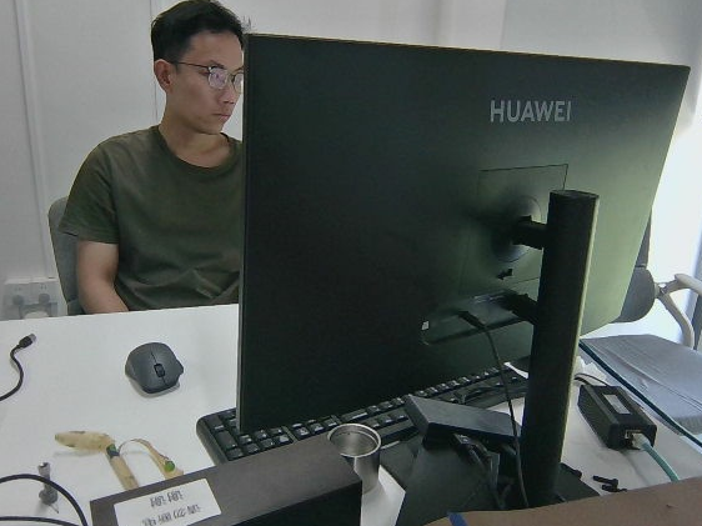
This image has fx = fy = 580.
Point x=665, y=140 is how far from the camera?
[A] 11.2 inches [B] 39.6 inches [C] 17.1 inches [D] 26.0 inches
[D]
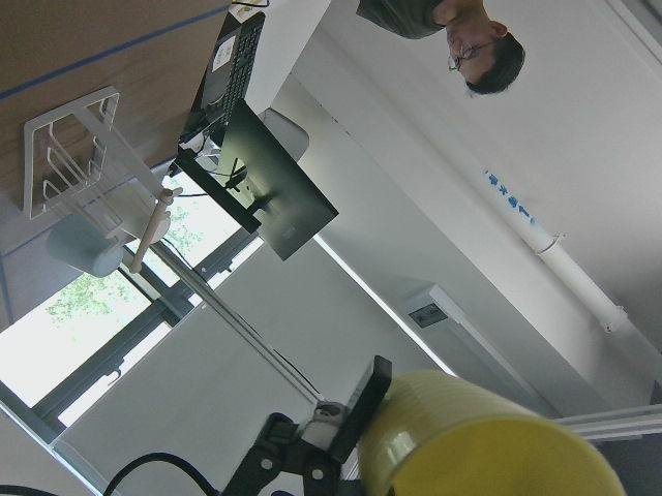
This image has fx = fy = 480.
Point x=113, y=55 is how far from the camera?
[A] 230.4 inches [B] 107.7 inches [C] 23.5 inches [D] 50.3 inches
[C]
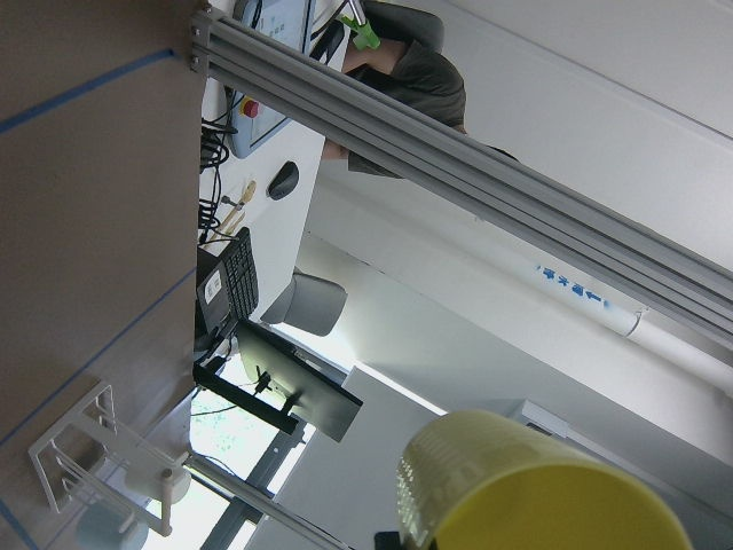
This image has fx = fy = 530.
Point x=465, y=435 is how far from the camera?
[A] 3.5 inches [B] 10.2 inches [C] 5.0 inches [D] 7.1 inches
[D]
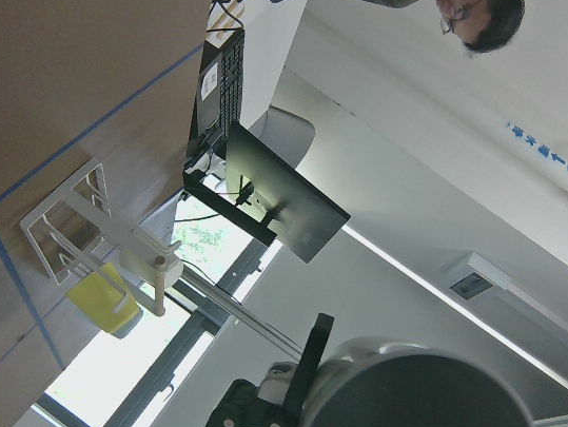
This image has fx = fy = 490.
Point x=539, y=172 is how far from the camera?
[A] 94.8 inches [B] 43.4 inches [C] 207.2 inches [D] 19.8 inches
[A]
